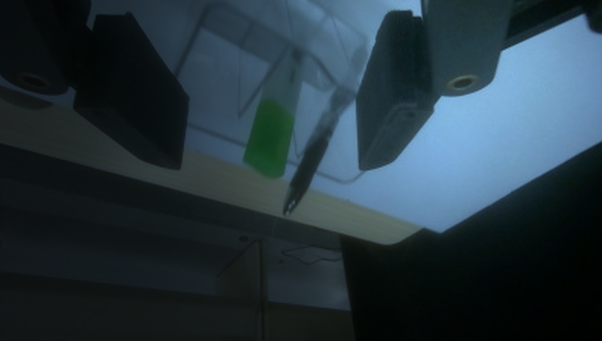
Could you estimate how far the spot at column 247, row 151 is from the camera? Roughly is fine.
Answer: It's about 176 mm away.
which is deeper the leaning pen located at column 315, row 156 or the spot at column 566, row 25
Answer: The spot at column 566, row 25, it's more distant.
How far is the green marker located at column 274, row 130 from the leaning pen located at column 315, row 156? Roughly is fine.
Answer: Best guess: 32 mm.
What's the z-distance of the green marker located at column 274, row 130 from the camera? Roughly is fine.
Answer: Close to 184 mm.
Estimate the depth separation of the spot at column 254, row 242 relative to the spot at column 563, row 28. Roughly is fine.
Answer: Around 1595 mm deeper.
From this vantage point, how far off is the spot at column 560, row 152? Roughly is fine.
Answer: Maybe 393 mm.
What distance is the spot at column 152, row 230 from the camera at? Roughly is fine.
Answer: It's about 1686 mm away.
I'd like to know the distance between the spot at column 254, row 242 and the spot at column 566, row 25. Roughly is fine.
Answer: Straight line: 1746 mm.
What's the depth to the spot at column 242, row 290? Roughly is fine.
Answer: I'd estimate 1787 mm.
